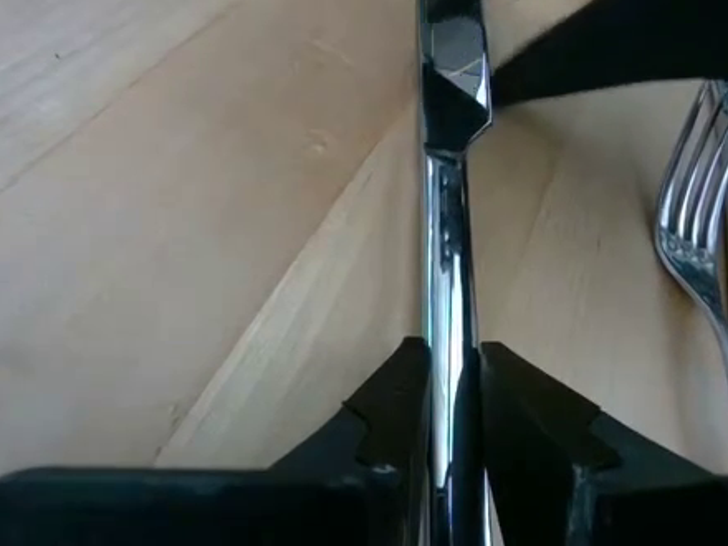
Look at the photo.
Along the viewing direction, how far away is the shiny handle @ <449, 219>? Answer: 11.3 cm
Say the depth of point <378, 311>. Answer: 10.1 cm
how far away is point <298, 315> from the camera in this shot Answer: 9.3 cm
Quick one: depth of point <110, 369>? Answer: 7.8 cm
